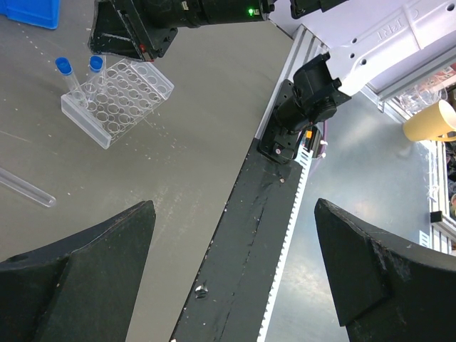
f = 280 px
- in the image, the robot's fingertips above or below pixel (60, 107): below
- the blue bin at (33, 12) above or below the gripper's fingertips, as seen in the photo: above
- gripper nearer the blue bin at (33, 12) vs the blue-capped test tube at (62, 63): the blue-capped test tube
